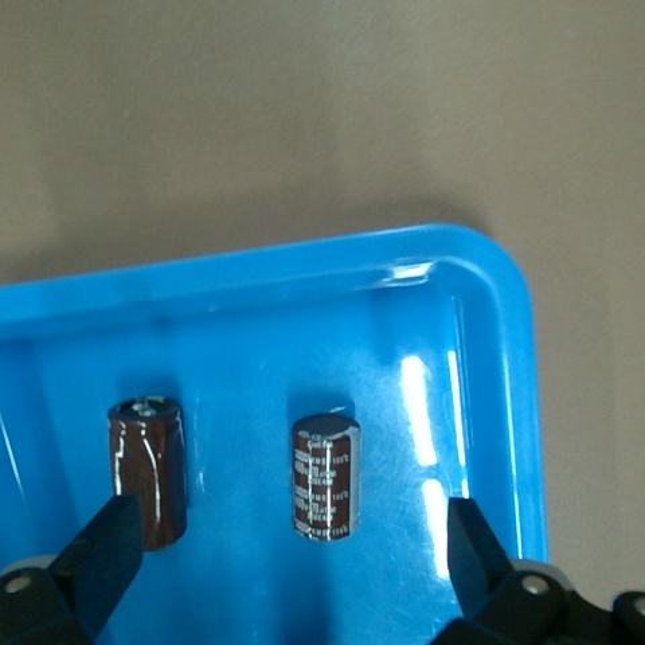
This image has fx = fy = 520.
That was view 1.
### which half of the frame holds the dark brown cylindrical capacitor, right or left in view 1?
left

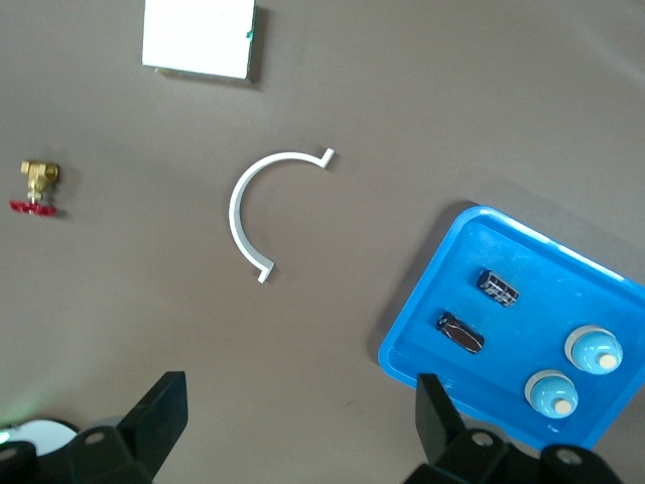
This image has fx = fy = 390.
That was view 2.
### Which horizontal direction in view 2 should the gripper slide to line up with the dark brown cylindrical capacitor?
right

